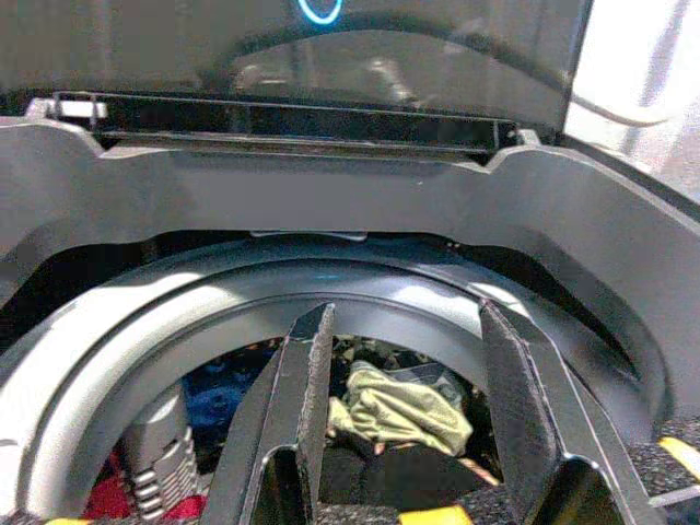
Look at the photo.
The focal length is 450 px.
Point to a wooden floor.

not in frame

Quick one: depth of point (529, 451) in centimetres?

7.5 centimeters

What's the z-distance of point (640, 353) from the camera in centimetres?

29.2 centimeters

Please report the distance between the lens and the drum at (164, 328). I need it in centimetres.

35.7 centimeters

